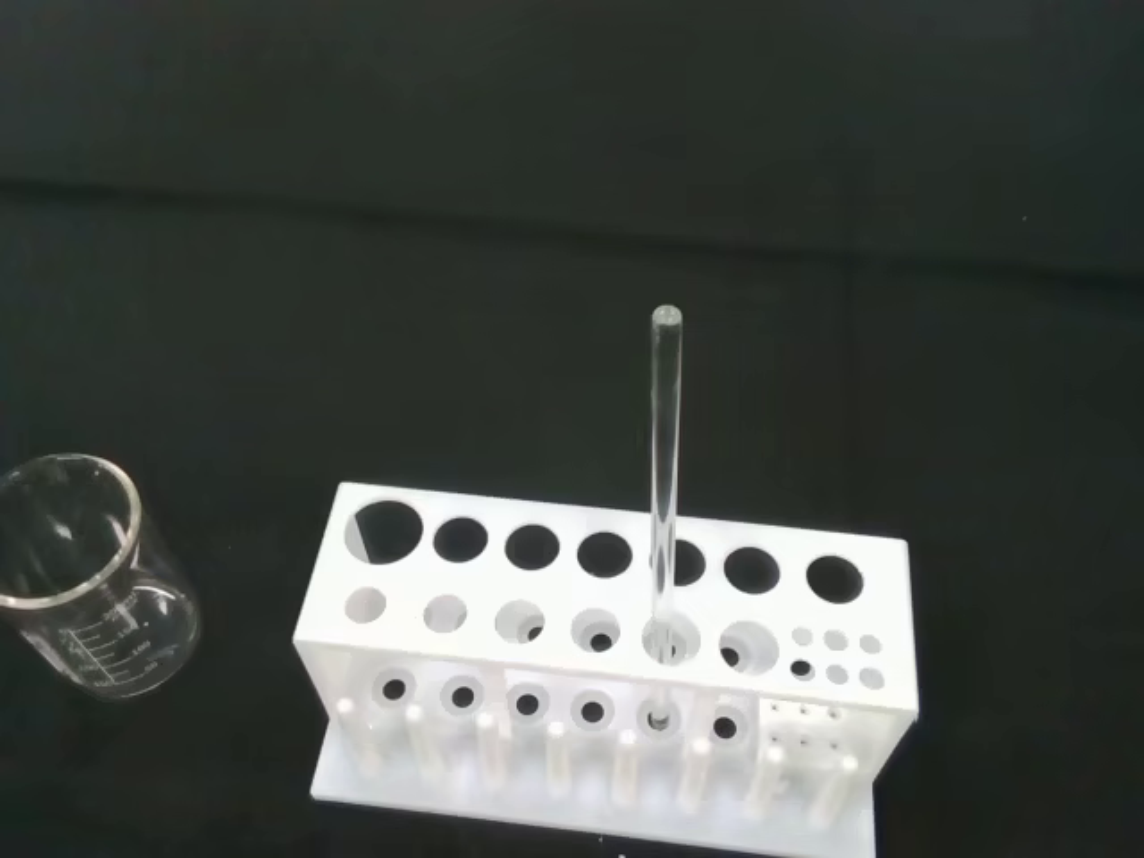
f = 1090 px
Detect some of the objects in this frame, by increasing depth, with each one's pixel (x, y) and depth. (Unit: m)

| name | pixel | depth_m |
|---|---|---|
| white test tube rack | [471, 656] | 0.398 |
| clear glass beaker | [86, 580] | 0.471 |

